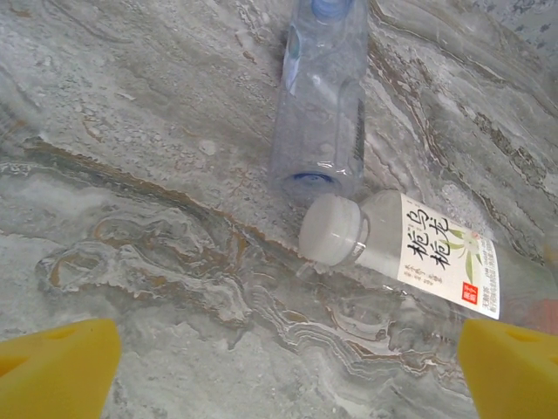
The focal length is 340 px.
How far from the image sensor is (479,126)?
35.8 cm

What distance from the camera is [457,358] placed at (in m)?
0.249

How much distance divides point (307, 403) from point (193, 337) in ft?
0.246

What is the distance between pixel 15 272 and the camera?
0.488 feet

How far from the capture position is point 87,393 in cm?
8.1

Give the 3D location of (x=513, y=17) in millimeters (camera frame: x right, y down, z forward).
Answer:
(326, -273, 479)

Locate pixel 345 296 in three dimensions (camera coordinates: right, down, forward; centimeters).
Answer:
(4.0, 5.6, 22.2)

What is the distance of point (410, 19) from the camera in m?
0.358

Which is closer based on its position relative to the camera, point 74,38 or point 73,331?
point 73,331

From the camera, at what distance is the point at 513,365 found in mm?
71

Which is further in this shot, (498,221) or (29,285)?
(498,221)

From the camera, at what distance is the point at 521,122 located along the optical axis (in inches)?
15.86

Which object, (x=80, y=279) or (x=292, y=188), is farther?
(x=292, y=188)

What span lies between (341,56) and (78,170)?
0.166 meters

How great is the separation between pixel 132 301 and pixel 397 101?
26.6 cm

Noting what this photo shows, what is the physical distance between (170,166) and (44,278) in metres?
0.082

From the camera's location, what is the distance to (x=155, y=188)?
187 mm

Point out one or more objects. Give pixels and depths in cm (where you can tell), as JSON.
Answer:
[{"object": "white-capped bottle", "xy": [410, 243], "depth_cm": 19.3}, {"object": "clear bottle", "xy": [319, 105]}]
